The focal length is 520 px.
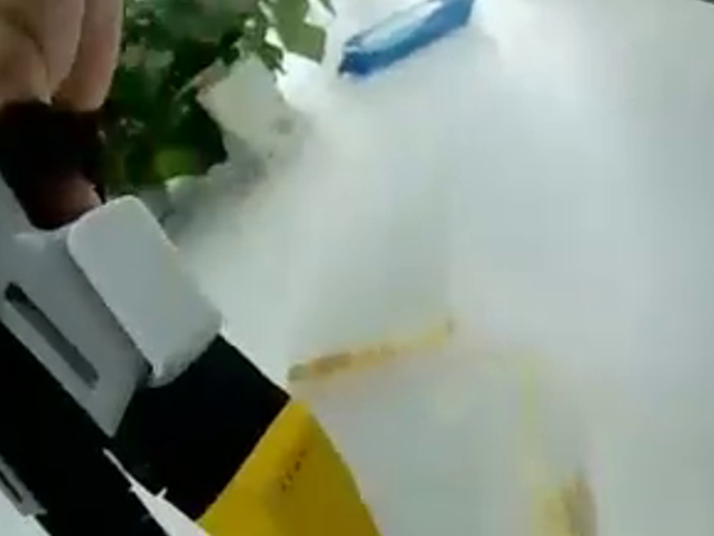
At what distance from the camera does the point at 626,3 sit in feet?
1.360

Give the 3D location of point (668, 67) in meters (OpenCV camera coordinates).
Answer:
(0.208, -0.155, 0.307)

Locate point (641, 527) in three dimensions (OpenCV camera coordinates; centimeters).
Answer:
(9.4, 8.3, 14.0)

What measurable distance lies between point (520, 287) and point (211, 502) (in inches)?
7.68

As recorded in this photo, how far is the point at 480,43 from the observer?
0.498m

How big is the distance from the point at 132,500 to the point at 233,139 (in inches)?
18.07

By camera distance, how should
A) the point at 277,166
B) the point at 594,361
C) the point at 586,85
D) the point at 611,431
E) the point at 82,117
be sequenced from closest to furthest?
the point at 82,117, the point at 611,431, the point at 594,361, the point at 586,85, the point at 277,166

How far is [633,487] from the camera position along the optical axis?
0.151 m

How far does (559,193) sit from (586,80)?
134 mm

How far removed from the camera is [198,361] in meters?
0.091

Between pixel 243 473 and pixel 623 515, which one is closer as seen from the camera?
pixel 243 473

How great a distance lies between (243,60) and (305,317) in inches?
12.62

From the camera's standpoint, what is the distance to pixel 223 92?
507mm

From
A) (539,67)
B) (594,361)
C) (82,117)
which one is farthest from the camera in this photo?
(539,67)

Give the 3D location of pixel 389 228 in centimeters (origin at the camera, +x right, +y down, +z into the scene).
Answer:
(2.0, -2.6, 34.3)

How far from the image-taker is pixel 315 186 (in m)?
0.455

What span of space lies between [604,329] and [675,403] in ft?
0.157

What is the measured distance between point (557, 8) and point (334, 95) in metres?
0.274

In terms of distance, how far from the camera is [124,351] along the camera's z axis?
79 millimetres

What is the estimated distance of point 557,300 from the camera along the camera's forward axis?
22.7 centimetres

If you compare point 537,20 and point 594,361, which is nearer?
point 594,361

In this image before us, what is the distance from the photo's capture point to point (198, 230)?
0.563m

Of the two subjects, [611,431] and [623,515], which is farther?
[611,431]
